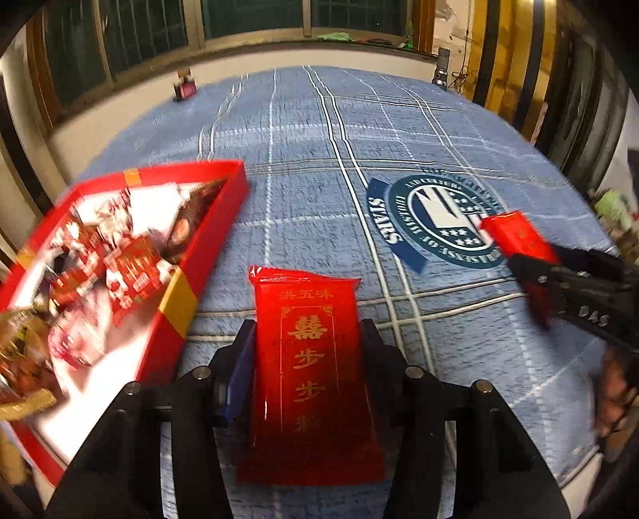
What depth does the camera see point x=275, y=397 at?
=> 90 mm
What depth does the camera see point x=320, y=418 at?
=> 84 mm
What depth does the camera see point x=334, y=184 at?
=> 205 mm
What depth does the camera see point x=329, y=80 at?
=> 358 mm
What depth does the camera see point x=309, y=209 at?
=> 185 mm
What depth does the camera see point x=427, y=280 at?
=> 144 mm
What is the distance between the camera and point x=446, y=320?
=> 126 mm
